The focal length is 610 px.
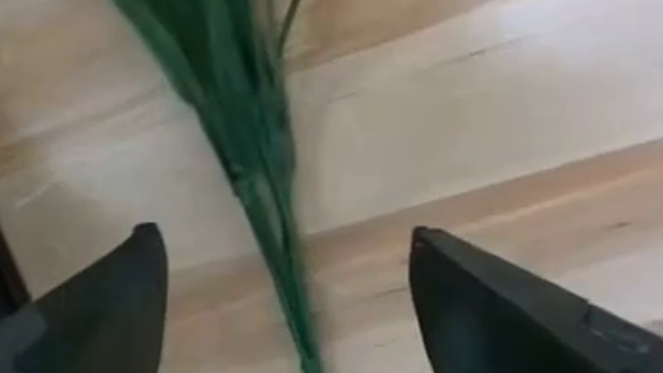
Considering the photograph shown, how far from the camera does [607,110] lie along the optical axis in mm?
159

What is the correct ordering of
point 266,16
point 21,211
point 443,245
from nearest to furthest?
point 443,245, point 266,16, point 21,211

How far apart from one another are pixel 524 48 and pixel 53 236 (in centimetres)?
14.5

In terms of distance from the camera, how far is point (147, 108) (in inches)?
6.59

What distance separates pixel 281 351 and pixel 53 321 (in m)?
0.126

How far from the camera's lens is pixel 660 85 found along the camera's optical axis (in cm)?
15.7

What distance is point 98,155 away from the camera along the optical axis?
0.567 feet

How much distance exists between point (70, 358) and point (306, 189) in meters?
0.114

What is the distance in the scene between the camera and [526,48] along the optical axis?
156mm

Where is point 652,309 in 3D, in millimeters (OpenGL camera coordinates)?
(82, -31, -174)

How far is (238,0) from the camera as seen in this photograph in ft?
0.506

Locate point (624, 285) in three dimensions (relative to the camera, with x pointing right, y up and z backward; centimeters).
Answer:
(7.4, -2.5, -17.3)

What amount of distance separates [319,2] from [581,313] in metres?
0.104

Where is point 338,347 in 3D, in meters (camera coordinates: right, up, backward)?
(0.001, -0.047, -0.185)

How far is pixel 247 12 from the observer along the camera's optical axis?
0.156 meters

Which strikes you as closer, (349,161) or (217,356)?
(349,161)

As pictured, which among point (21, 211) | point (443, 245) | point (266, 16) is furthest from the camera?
point (21, 211)

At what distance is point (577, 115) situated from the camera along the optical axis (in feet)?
0.526

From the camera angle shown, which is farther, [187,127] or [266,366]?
[266,366]

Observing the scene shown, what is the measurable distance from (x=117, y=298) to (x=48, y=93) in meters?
0.117

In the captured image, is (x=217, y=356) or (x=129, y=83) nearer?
(x=129, y=83)

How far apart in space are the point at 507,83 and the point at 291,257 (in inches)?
2.89

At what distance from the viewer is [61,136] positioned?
0.564ft
